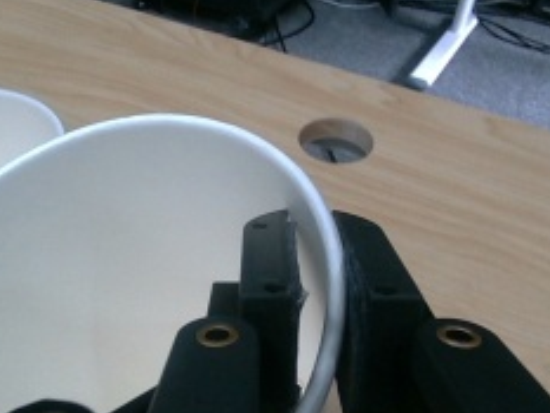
how far away is the spot at pixel <541, 27> from the camera in this shot
Round it. 180cm
The spot at pixel <470, 55> — depth? Round it. 166cm
Could you estimate how far the spot at pixel <411, 237> is from the camera? Round it. 29cm
the depth at the spot at pixel <324, 149>? Round it. 36cm
Tell me the distance between the spot at pixel <470, 55> and the spot at pixel <433, 135>. Round it. 147cm
How far off is the spot at pixel <53, 67> from whoever took this picture? Round it. 41cm
depth from camera for the spot at pixel <433, 135>
Round it. 35cm
How far is the spot at pixel <357, 81> located from the spot at pixel <324, 149>? Round it. 8cm
